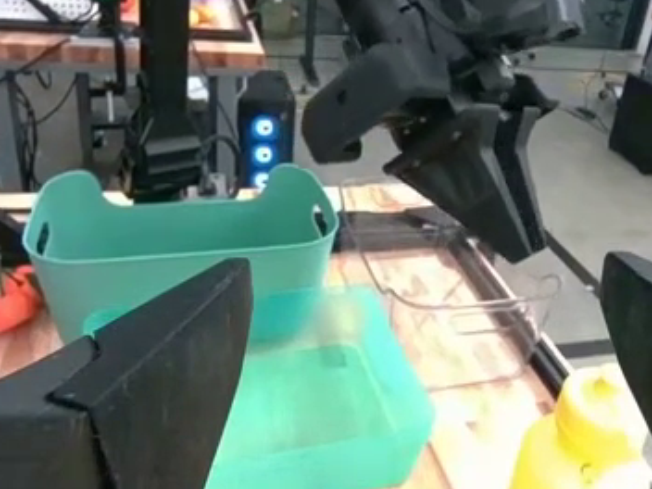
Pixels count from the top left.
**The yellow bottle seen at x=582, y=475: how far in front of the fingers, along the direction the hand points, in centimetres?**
14.9 cm

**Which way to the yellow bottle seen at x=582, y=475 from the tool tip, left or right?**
right

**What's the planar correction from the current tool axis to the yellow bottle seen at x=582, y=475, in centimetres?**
9.5 cm to the right / 20.0 cm down

